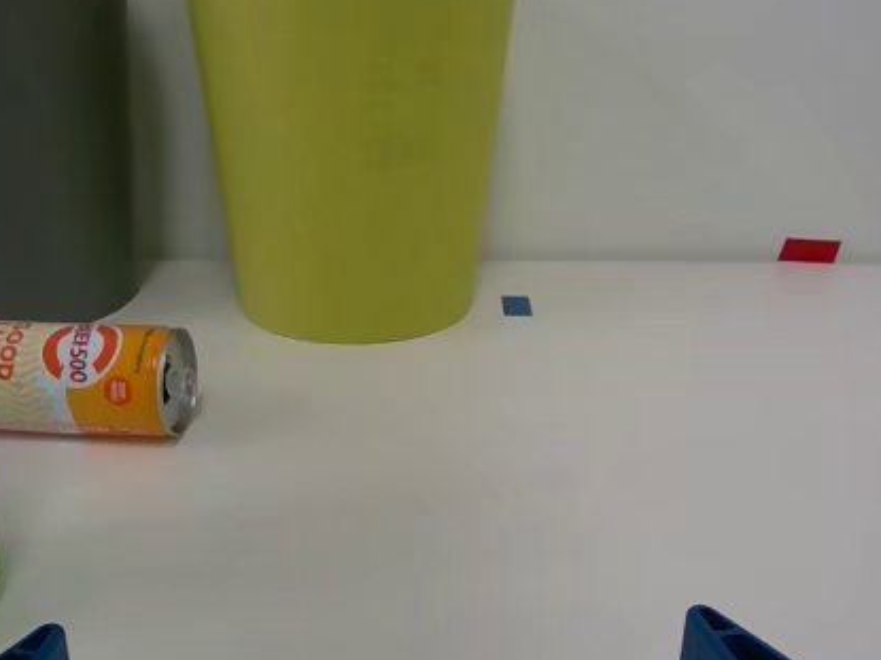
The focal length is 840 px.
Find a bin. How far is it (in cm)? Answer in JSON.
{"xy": [355, 124], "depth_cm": 44.3}
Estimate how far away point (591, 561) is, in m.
0.320
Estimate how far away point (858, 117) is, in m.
0.601
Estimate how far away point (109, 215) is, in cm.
53.9
